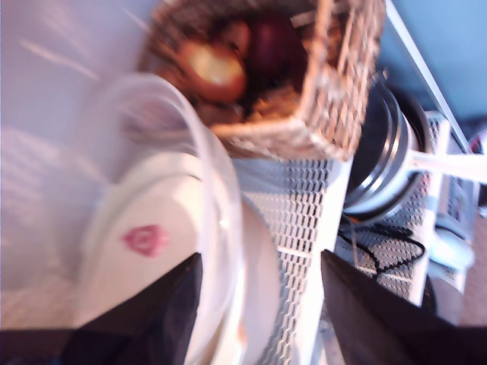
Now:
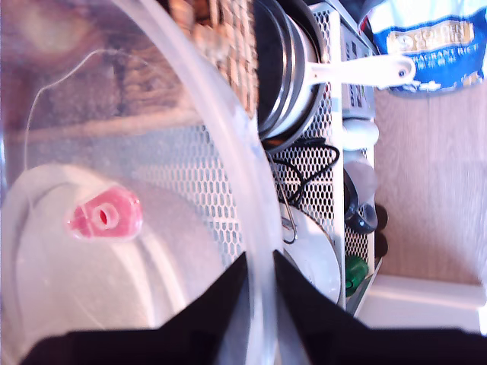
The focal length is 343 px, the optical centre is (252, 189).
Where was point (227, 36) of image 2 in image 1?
[346, 86]
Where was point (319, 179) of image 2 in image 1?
[397, 273]
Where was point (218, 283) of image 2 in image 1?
on the gripper
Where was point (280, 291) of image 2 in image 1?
on the gripper
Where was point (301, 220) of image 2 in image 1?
hidden
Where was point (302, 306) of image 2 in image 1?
on the gripper
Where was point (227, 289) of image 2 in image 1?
on the gripper
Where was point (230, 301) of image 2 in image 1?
on the gripper
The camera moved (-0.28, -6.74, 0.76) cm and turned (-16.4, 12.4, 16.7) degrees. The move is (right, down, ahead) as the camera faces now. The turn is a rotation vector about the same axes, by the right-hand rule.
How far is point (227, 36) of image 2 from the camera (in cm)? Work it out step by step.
In image 1: (346, 86)
Lens distortion: small
Corrected for the turn = (346, 86) rotated by (16.4, -12.4, -16.7) degrees = (226, -45)
Shift in y = -45 - 36 = -81 px
Pixels from centre = -45 - 189 = -234 px
Depth = (focal length × move down - pixels from centre × move ahead) / shift = (343 × (-6.74) - (-234) × 0.76) / (-81) = (-2311.82 - (-177.84)) / (-81) = -2133.98 / (-81) = 26.3 cm
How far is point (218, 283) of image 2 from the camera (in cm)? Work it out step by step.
In image 1: it moves with the camera, so can't triangulate
Depth ≈ 10.4 cm
